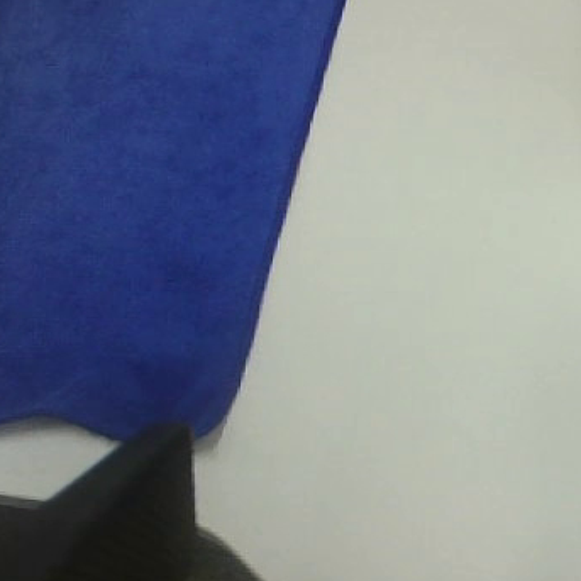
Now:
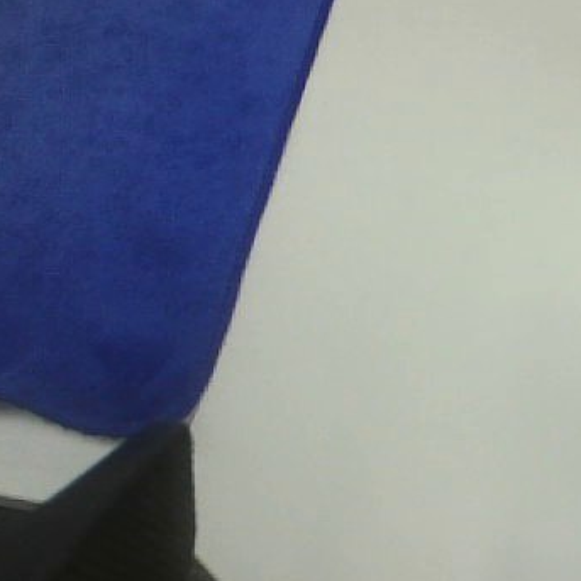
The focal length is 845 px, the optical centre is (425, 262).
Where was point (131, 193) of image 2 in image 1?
[158, 225]
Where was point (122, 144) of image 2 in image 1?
[148, 180]
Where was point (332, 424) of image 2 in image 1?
[350, 428]
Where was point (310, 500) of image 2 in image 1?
[333, 497]
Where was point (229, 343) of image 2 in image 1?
[254, 358]
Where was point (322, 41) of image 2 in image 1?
[326, 76]
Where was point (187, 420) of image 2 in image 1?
[219, 430]
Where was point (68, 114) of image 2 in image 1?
[97, 154]
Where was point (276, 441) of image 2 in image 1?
[300, 445]
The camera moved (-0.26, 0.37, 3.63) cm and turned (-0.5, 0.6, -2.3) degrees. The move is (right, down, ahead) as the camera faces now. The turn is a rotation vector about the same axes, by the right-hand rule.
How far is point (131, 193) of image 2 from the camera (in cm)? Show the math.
Same point in image 1: (158, 225)
Lens distortion: small
With the camera's turn undone = (158, 225) rotated by (0.5, -0.6, 2.3) degrees = (150, 207)
Parallax in x = 150 - 131 = 19 px
Pixels from centre = 150 - 425 = -275 px
Depth = (focal length * move right - pixels from centre * move ahead) / parallax = (845 * (-0.26) - (-275) * 3.63) / 19 = (-219.7 - (-998.25)) / 19 = 778.55 / 19 = 41.0 cm
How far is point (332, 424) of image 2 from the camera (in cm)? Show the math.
Same point in image 1: (350, 428)
Lens distortion: small
With the camera's turn undone = (350, 428) rotated by (0.5, -0.6, 2.3) degrees = (335, 417)
Parallax in y = 417 - 424 = -7 px, too small to triangulate
Depth by eye: about 34.5 cm
